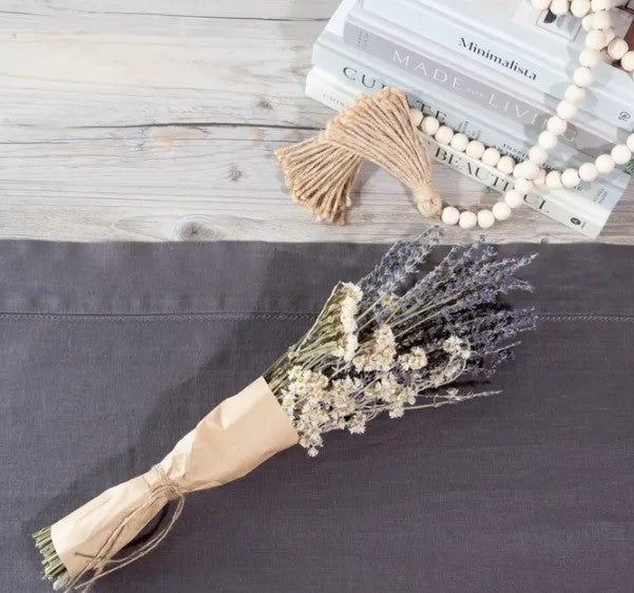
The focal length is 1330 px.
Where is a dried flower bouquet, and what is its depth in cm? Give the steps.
Pixel: (321, 389)
Edge pixels: (46, 567), (527, 259)
Size in pixels = sqrt((527 - 46)^2 + (567 - 259)^2) = 571 px
Real size ≈ 41.3 cm
Distance = focal length * real size / size in pixels = 1330 * 41.3 / 571 = 96.2 cm
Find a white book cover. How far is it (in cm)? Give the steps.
Pixel: (456, 113)
Edge pixels: (317, 46), (623, 192)
Size in pixels = sqrt((623 - 317)^2 + (192 - 46)^2) = 339 px
Real size ≈ 27.6 cm
Distance = focal length * real size / size in pixels = 1330 * 27.6 / 339 = 108.3 cm
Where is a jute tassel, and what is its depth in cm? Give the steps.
Pixel: (356, 145)
Edge pixels: (286, 178), (419, 138)
Size in pixels = sqrt((419 - 286)^2 + (178 - 138)^2) = 139 px
Real size ≈ 11.2 cm
Distance = focal length * real size / size in pixels = 1330 * 11.2 / 139 = 107.2 cm
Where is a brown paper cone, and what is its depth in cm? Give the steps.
Pixel: (175, 477)
Edge pixels: (59, 557), (281, 407)
Size in pixels = sqrt((281 - 59)^2 + (557 - 407)^2) = 268 px
Real size ≈ 19.2 cm
Distance = focal length * real size / size in pixels = 1330 * 19.2 / 268 = 95.3 cm
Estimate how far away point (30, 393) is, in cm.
102.5
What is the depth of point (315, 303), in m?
1.068
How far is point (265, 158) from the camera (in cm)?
113.2
